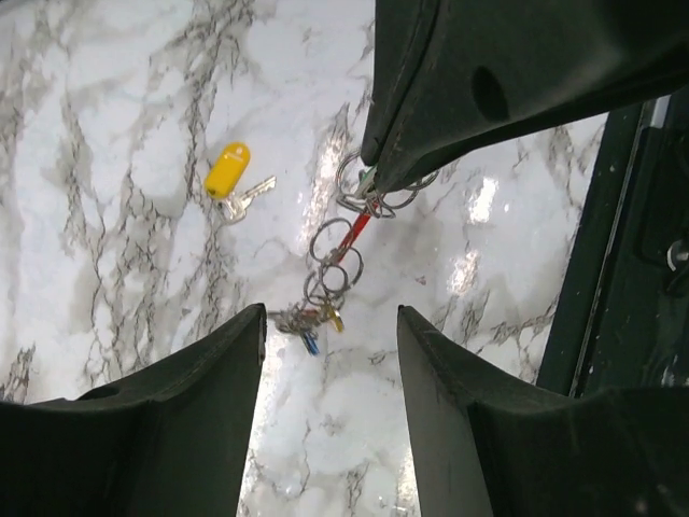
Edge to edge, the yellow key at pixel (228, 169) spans 2.2cm.
